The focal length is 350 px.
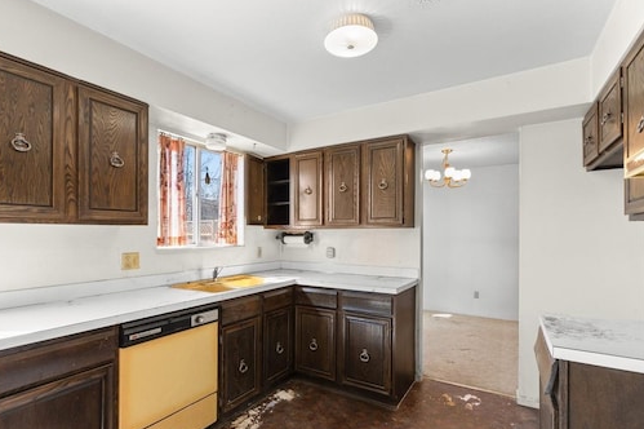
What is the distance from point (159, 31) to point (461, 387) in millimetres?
3533

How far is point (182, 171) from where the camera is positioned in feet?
9.76

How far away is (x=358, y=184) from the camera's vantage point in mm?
3170

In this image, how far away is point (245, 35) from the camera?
80.3 inches

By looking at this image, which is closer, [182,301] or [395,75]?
[182,301]

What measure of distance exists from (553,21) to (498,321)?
14.8 feet

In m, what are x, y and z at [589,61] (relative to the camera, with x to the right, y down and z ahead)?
(1.73, -0.99, 2.31)

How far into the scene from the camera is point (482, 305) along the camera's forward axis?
5531 mm

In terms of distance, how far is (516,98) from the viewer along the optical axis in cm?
254

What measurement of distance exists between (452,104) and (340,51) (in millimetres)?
1263

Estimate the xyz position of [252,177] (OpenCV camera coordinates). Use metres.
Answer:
(-0.74, -0.38, 3.68)

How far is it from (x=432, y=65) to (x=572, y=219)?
1548mm

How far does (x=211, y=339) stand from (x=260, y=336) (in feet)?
1.70

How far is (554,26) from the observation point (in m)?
1.97

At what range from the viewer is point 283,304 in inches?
119

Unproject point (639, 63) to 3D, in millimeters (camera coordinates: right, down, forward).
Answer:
(1335, -630, 1501)

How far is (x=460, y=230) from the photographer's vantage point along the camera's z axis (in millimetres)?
5789

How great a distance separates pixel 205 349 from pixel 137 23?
1.99 m

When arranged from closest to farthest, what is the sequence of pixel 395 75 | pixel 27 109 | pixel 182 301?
pixel 27 109
pixel 182 301
pixel 395 75

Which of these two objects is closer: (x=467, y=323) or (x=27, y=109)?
(x=27, y=109)

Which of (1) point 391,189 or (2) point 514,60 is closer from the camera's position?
(2) point 514,60

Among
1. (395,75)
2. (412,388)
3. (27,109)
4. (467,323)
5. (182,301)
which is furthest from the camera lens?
(467,323)

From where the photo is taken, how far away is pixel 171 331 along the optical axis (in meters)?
2.02
